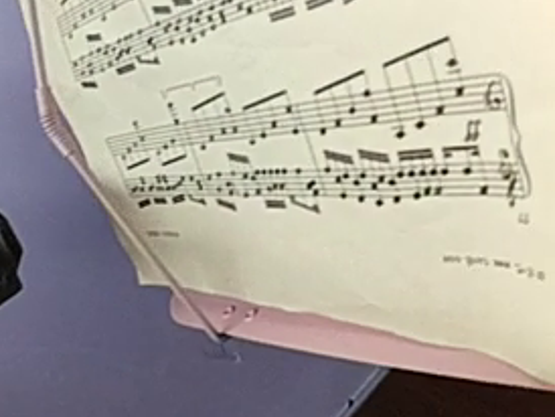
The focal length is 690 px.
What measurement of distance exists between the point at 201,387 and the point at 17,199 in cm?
30.4

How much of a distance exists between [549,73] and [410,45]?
3.0 cm

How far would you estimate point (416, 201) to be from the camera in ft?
0.472

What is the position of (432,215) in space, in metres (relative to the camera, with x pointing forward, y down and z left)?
(0.142, 0.002, -0.032)

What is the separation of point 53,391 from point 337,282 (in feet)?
2.038

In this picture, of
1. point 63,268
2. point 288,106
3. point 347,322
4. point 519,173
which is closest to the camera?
point 519,173

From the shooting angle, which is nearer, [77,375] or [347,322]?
[347,322]

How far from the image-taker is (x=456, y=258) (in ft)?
0.463

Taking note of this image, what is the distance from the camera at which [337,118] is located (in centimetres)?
15.2

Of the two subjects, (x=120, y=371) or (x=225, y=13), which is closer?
(x=225, y=13)

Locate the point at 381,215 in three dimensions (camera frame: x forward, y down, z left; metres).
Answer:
(0.154, 0.002, -0.023)

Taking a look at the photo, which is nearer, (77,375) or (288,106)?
(288,106)

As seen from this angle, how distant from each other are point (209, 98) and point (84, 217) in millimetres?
550

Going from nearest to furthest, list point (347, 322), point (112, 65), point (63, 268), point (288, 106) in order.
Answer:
point (288, 106), point (347, 322), point (112, 65), point (63, 268)

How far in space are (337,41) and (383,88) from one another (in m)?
0.015

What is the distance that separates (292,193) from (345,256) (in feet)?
0.070

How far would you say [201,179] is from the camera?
0.689ft

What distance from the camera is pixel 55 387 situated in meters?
0.713

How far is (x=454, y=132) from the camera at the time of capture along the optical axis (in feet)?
0.421

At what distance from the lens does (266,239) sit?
19.7 centimetres

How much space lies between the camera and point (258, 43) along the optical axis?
0.161 meters

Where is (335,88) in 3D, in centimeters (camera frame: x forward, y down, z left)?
(14.8, -2.6, -1.3)

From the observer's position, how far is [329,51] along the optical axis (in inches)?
5.68
